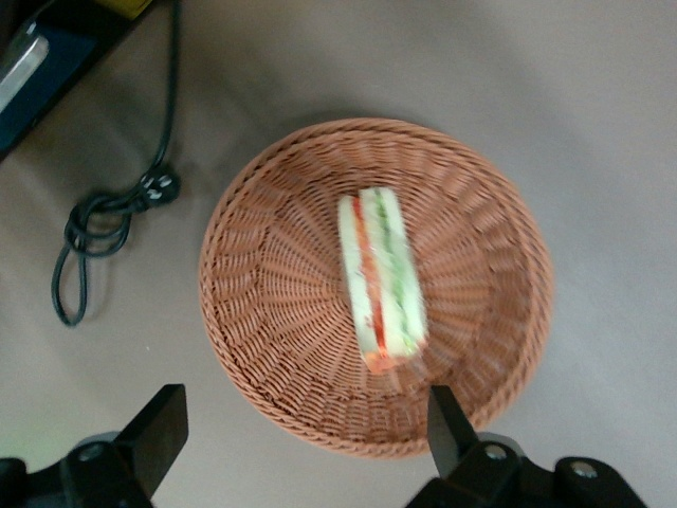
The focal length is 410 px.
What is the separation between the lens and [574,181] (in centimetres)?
34.3

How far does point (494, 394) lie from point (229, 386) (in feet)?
0.893

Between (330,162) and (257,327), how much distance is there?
175mm

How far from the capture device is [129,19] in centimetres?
35.7

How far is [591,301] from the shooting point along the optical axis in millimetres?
360

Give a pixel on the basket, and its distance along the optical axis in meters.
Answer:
(266, 275), 0.399 meters

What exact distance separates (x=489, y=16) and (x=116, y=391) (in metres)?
0.536

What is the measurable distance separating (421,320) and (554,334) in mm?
173

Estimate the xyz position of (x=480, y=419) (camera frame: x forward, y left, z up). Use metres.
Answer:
(0.342, -0.117, -0.134)

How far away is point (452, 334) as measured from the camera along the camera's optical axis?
1.225ft

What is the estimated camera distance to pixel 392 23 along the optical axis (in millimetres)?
342

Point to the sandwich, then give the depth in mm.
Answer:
(381, 278), 293 mm

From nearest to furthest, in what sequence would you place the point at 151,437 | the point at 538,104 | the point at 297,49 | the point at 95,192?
the point at 151,437
the point at 538,104
the point at 297,49
the point at 95,192

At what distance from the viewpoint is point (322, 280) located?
387mm

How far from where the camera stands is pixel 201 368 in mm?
446

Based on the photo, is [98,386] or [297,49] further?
[98,386]

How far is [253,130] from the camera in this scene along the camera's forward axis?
38.2cm

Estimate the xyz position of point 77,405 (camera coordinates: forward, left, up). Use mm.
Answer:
(488, 316, -175)
